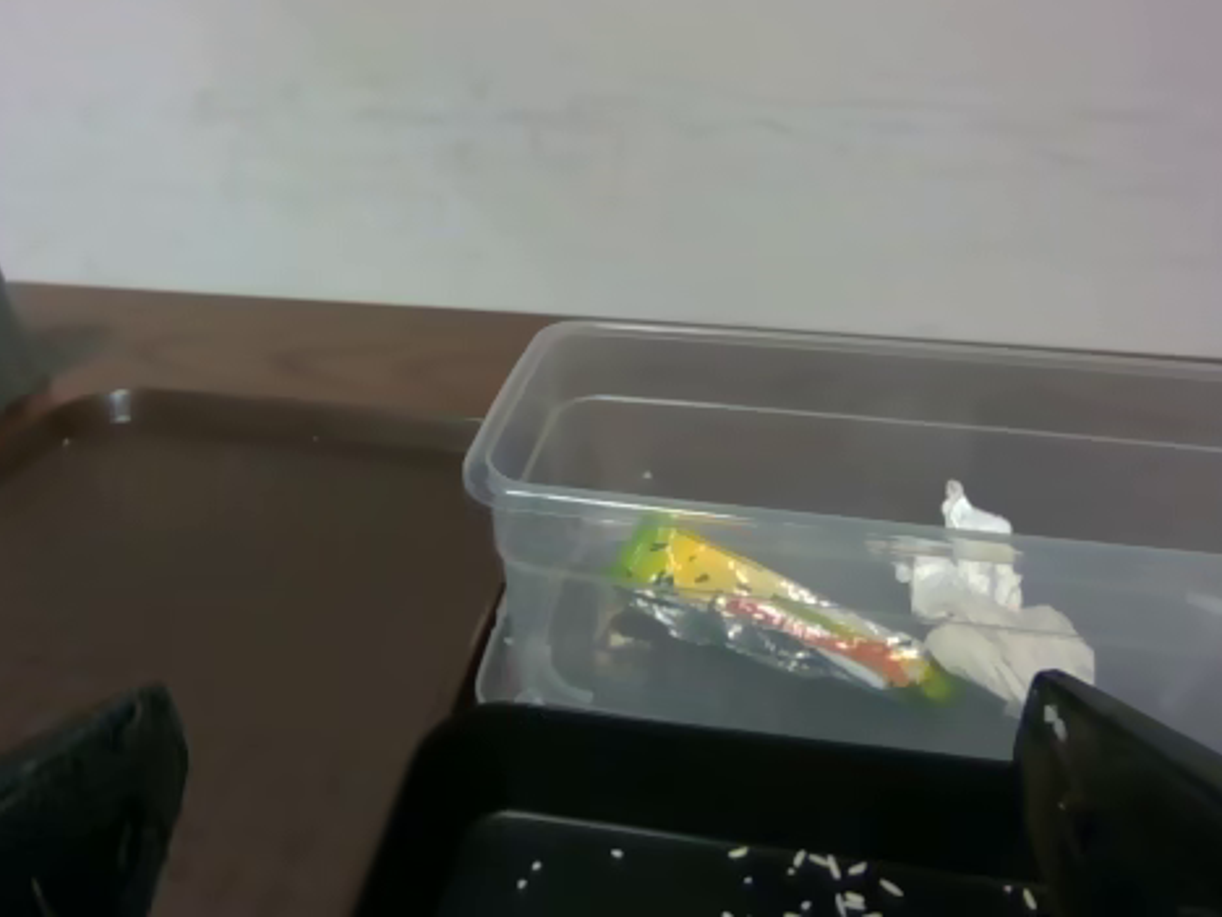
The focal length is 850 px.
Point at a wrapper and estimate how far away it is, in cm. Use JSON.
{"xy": [727, 604], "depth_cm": 28.4}
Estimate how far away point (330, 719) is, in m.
0.303
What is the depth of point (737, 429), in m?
0.361
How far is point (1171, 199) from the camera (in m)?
0.513
